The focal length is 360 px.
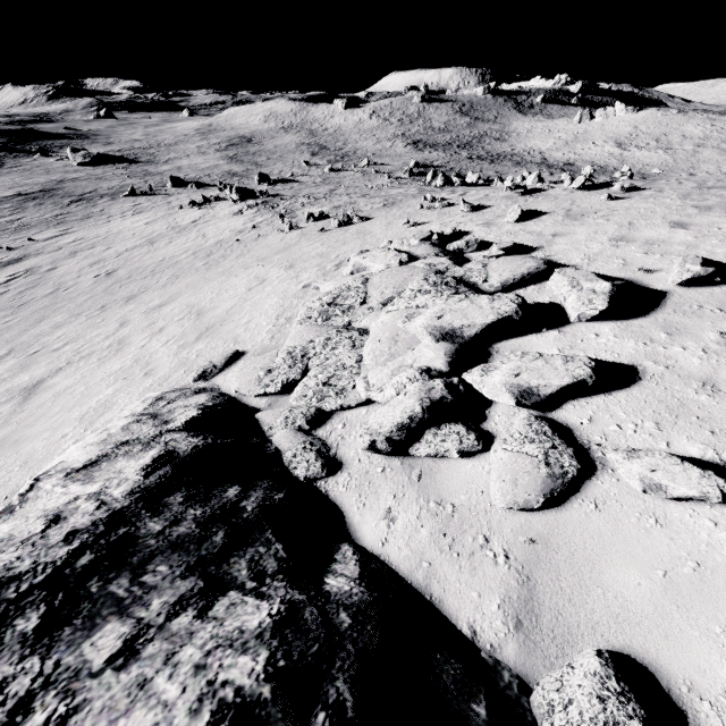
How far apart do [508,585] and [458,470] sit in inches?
44.1

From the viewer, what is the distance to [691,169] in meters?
43.8

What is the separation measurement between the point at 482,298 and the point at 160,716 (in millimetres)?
5228

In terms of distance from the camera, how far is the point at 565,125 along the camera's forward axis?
246 ft

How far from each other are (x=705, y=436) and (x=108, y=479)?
5640 millimetres

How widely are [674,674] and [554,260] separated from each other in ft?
21.1

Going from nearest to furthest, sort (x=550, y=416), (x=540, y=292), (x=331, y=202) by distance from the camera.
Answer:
(x=550, y=416) → (x=540, y=292) → (x=331, y=202)

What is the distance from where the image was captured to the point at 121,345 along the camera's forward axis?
31.7 ft

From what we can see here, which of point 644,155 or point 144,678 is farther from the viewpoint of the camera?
point 644,155

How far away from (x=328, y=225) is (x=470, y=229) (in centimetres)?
758

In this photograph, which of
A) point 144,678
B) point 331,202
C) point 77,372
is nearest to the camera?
point 144,678

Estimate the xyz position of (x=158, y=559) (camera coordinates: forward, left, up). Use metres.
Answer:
(2.86, 1.62, -1.55)

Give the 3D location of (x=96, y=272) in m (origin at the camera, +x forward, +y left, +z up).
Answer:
(16.62, 12.18, 4.13)

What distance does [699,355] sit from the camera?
3889mm

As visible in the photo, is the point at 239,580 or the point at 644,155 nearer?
the point at 239,580

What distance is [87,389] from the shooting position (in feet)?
26.6

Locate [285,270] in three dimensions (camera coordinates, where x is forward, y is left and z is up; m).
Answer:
(11.27, 2.41, 2.87)

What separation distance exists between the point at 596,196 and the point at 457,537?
10.7 metres

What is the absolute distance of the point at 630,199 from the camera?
8961mm

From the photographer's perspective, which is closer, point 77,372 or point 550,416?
point 550,416

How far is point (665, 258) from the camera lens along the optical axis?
5887 mm

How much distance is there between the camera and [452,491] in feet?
11.5

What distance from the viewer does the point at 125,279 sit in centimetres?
1495
